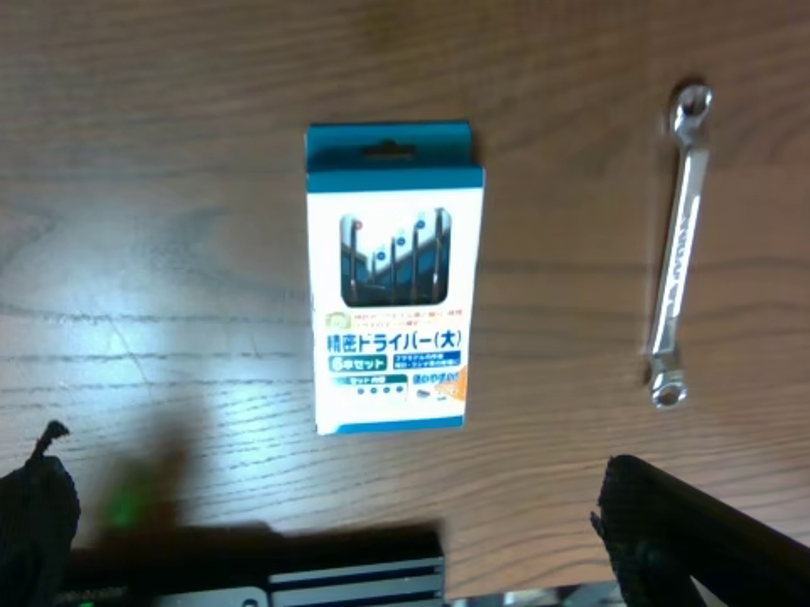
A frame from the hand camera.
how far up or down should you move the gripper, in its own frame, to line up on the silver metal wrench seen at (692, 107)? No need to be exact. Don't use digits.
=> up five centimetres
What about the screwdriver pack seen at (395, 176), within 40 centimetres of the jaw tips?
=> yep
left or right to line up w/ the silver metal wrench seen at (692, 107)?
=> right
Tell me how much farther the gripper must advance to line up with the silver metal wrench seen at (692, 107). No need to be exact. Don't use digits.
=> nineteen centimetres
